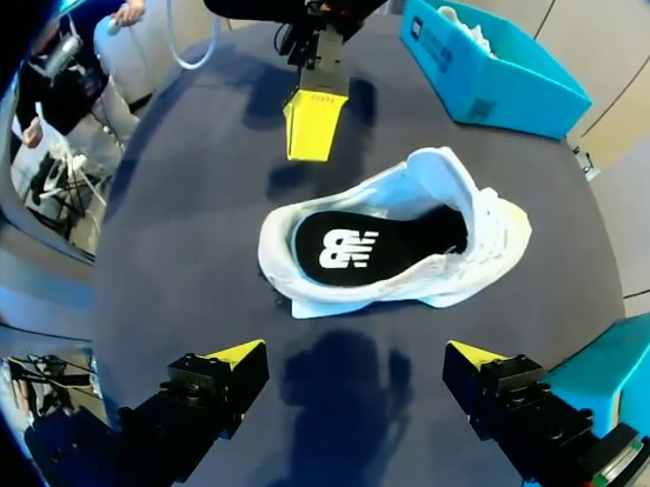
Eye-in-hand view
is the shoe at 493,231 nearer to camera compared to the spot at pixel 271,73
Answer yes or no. Yes
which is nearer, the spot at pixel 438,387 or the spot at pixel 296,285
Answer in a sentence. In this photo, of the spot at pixel 438,387 and the spot at pixel 296,285, the one closer to the camera is the spot at pixel 296,285.
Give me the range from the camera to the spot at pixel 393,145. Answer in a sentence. The distance from the camera to the spot at pixel 393,145 comes out to 12.5 inches.
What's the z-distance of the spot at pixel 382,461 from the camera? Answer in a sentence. The camera sees the spot at pixel 382,461 at a depth of 7.4 inches.
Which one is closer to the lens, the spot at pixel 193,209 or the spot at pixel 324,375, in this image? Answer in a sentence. From the camera's viewpoint, the closer of the spot at pixel 193,209 and the spot at pixel 324,375 is the spot at pixel 324,375.
